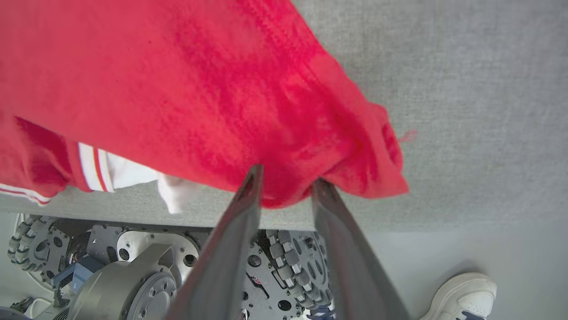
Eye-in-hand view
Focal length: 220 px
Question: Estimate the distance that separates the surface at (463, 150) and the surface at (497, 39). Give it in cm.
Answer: 5.6cm

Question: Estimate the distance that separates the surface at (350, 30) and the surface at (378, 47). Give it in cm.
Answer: 1.7cm

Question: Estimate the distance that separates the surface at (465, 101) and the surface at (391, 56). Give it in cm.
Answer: 4.6cm

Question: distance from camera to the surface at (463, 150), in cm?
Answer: 11.6cm

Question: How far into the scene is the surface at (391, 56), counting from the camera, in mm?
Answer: 107mm

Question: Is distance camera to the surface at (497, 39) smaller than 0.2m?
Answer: yes

